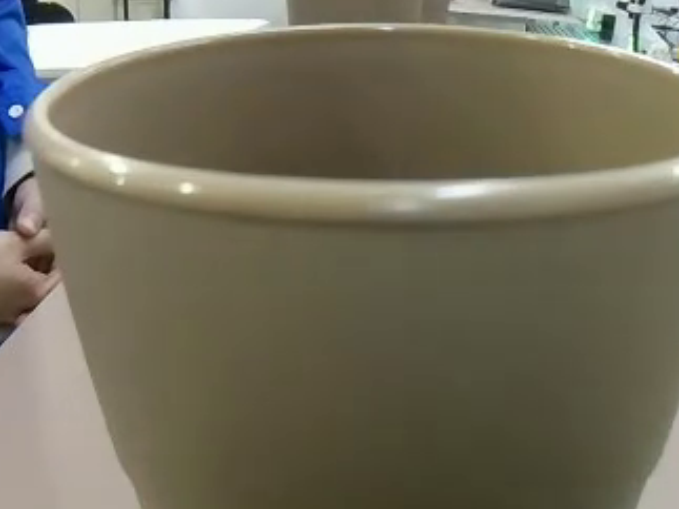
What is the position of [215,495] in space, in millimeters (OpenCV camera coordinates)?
(-12, 22, 68)

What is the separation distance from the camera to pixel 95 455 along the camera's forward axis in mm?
284

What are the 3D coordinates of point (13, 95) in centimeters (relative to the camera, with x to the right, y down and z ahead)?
(-28.7, -14.1, 62.3)

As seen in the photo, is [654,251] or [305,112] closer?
[654,251]

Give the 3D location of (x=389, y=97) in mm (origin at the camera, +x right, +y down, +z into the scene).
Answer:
(8, -24, 116)

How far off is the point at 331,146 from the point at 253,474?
6.4 centimetres

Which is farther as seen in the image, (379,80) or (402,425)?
(379,80)

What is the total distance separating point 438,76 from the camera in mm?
114

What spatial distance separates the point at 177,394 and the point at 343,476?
0.015m

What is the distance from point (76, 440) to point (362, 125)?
0.748 feet

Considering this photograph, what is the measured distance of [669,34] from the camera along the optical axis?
2.400 m

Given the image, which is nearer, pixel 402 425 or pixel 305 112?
pixel 402 425

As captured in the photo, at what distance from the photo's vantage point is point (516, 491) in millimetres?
63

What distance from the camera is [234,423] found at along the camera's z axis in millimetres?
61

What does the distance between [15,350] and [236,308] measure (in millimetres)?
339

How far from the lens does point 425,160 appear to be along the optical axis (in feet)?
0.389

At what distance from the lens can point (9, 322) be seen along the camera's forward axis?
0.527 m

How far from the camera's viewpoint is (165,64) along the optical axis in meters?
0.098

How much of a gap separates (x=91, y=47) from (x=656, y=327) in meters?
1.352

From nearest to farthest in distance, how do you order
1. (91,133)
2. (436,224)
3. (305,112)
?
(436,224) → (91,133) → (305,112)

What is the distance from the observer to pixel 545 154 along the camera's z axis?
4.27 inches

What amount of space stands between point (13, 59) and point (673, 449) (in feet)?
2.076

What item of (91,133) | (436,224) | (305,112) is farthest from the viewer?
(305,112)
